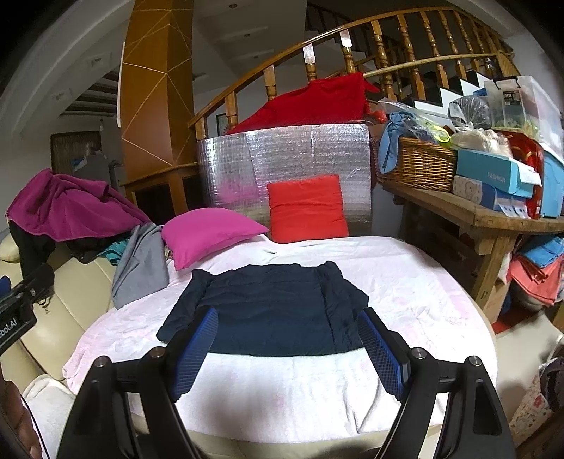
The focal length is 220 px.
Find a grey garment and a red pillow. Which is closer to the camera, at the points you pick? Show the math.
Grey garment: pixel (141, 265), depth ≈ 74.3 cm
Red pillow: pixel (307, 208), depth ≈ 109.6 cm
Compare the depths: 74.3 < 109.6
Closer to the camera: grey garment
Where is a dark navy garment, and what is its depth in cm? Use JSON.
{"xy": [275, 311], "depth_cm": 47.5}
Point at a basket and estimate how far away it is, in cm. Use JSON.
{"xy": [419, 162], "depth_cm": 71.0}
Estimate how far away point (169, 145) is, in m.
0.925
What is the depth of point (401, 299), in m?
0.542
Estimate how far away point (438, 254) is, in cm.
96.4
